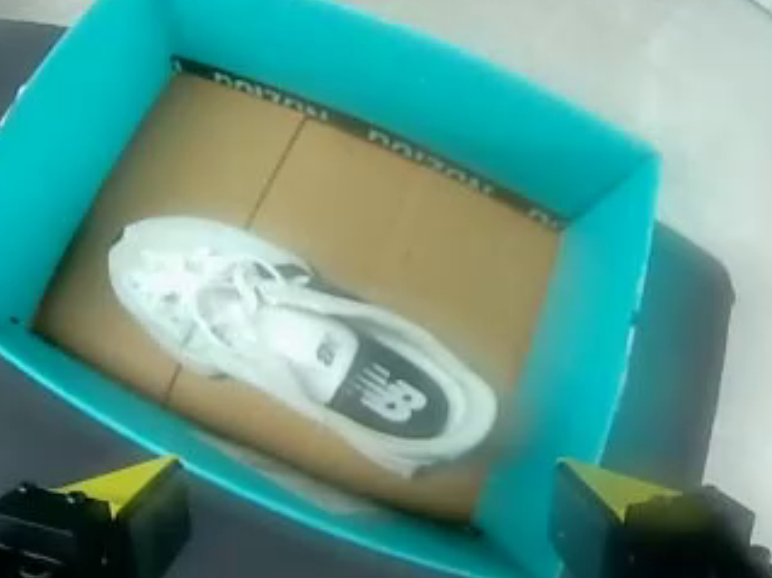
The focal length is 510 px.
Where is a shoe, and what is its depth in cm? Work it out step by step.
Pixel: (238, 310)
Endpoints: (272, 395), (327, 287)
Apparent size = √((327 - 272)² + (395 - 287)²) = 121 px
Physical size ≈ 7.4 cm
Distance = focal length · physical size / apparent size = 510 · 7.4 / 121 = 31.2 cm
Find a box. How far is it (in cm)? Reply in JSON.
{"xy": [444, 107], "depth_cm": 35.5}
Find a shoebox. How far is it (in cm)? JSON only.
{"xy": [436, 185], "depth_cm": 43.8}
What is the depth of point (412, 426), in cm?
33.5
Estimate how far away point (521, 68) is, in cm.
143.5
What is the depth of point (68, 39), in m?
0.273
